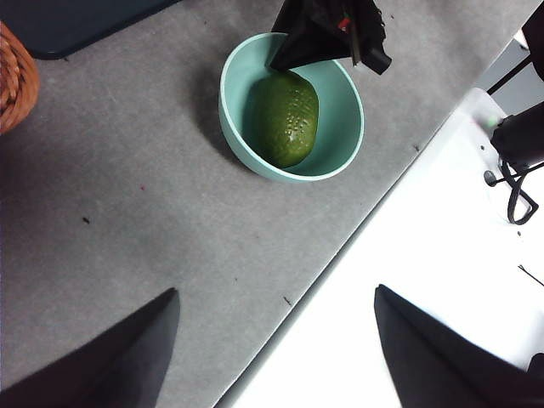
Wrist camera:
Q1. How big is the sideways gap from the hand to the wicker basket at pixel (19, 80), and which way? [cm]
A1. Left 14.2 centimetres

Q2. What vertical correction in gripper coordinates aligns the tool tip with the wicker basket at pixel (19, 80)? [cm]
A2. Up 6.1 centimetres

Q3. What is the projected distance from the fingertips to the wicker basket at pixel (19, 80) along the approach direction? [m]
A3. Approx. 0.116 metres

